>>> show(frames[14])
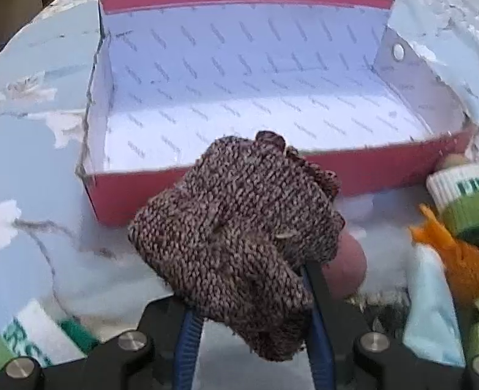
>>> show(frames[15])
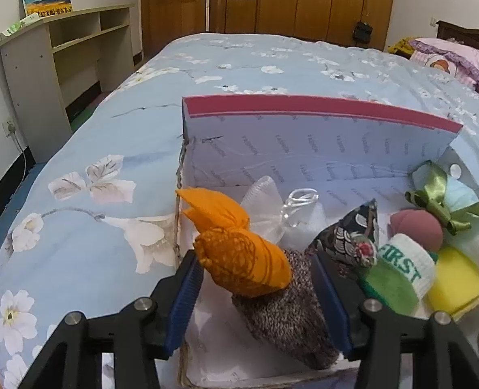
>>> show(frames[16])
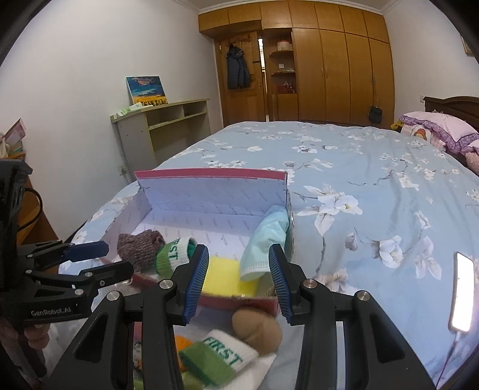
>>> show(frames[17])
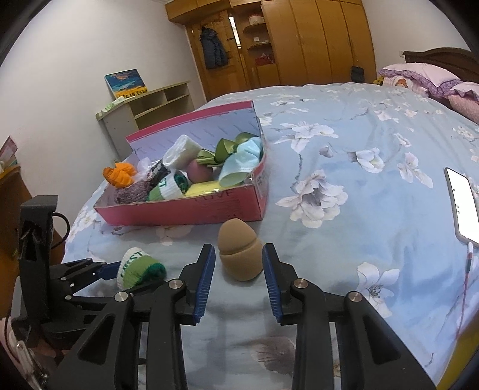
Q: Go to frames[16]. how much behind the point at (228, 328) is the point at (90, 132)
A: 845 millimeters
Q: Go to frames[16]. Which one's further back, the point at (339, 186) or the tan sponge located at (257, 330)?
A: the point at (339, 186)
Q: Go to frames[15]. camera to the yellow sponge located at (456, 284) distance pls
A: 131 millimeters
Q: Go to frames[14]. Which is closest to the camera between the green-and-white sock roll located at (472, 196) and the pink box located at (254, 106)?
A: the green-and-white sock roll
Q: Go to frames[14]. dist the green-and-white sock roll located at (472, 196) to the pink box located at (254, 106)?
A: 194 millimeters
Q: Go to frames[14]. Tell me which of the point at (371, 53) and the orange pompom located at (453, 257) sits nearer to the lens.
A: the orange pompom located at (453, 257)
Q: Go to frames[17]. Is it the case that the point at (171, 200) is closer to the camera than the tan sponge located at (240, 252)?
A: no
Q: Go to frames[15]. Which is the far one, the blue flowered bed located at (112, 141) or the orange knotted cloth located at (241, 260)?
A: the blue flowered bed
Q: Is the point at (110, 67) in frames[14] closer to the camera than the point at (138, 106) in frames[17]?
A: yes
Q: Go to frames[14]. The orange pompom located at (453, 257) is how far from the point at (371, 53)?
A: 266 millimeters
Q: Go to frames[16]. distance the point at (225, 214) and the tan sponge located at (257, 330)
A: 211 millimeters
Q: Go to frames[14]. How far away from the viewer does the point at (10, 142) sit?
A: 274 millimeters
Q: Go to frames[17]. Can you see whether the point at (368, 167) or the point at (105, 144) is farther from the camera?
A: the point at (105, 144)
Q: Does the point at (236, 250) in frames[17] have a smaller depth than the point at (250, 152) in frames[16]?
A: yes
